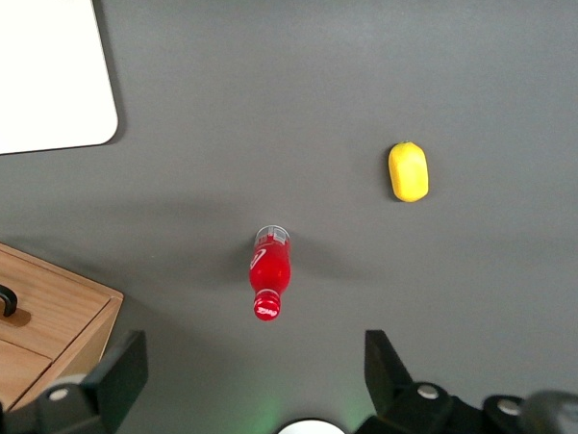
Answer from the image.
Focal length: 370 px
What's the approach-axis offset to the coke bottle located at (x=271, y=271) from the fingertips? 27.7 cm
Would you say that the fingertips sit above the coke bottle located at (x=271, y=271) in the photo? no
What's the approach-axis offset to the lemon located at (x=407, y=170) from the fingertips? 33.8 cm
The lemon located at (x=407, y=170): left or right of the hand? right
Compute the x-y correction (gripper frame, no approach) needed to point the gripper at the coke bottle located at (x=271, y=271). right by 0.4 cm, down by 5.5 cm
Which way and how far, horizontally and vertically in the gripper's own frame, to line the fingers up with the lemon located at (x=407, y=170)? right by 18.0 cm, up by 6.2 cm
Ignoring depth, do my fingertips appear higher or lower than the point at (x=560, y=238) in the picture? lower
